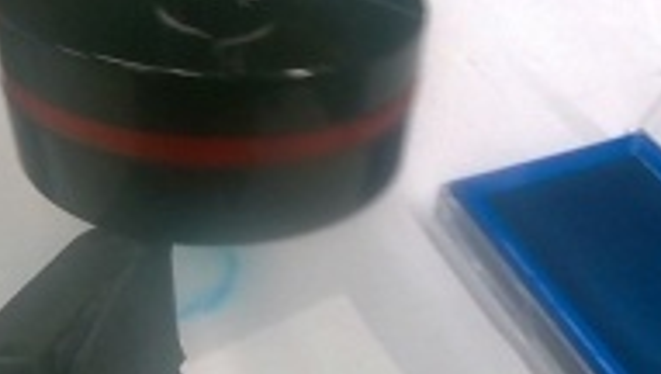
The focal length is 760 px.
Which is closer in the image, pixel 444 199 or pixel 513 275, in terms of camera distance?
pixel 513 275

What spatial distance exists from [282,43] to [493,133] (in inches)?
8.94

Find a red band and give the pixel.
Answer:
(209,150)

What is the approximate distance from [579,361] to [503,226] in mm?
50

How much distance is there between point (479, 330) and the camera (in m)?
0.221

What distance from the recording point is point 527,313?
21.7cm

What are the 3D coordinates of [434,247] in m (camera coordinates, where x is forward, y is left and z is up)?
(0.244, -0.034, -0.020)

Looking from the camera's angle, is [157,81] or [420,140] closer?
[157,81]

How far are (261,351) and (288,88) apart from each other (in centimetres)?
14.9

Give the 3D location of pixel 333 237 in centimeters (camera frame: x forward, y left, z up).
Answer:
(24.5, -0.2, -1.7)

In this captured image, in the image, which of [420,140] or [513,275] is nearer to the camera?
[513,275]

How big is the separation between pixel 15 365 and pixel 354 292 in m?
0.169

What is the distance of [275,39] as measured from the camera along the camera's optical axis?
0.076 m

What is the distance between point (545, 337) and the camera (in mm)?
212

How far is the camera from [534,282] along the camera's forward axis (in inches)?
8.55

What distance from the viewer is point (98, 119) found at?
75 millimetres

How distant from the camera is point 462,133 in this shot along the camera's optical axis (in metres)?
0.290

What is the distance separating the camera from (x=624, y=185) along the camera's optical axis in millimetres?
253
